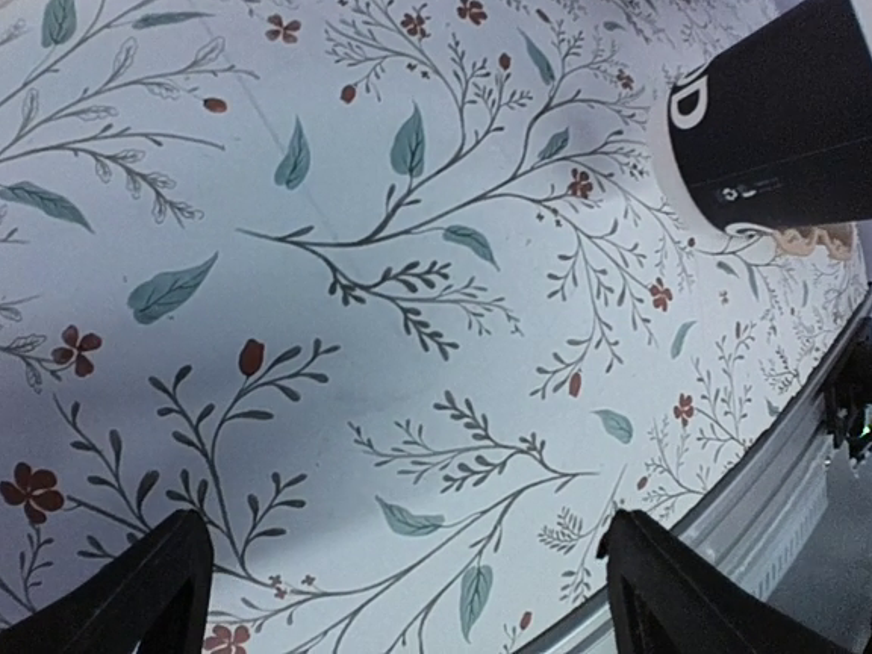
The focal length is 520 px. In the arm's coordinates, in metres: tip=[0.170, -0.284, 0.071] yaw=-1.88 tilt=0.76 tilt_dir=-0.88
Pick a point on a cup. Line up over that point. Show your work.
Cup: pixel (772, 138)
Spot straight below the gripper: (310, 480)
Offset right in the picture ≈ 0.098 m
Offset up in the picture ≈ 0.096 m
Picture right, in the arm's axes = (cos(yaw), sin(yaw)) = (cos(-1.88), sin(-1.88)) = (-0.304, -0.953)
Picture up, in the arm's axes = (-sin(yaw), cos(yaw)) = (0.953, -0.304)
Move = offset right × picture right + offset up × picture up = 0.098 × (-0.304, -0.953) + 0.096 × (0.953, -0.304) = (0.062, -0.123) m
New position = tip + move = (0.170, -0.284) + (0.062, -0.123) = (0.232, -0.407) m
Distance to move = √(0.062² + (-0.123)²) = 0.138 m
Already lined up (within 0.02 m)? 0.138 ≥ 0.02, so no
